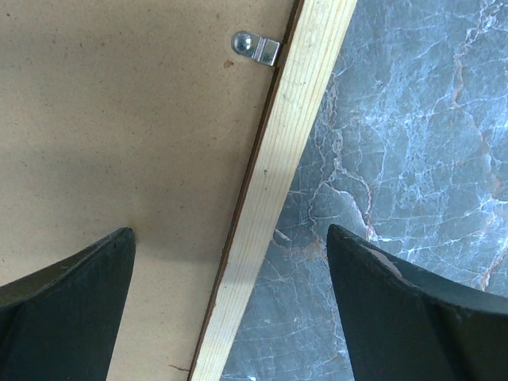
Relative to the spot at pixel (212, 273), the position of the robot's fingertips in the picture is higher.
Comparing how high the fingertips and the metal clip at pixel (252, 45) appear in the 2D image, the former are lower.
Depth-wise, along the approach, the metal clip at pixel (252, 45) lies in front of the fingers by 2.8 cm.
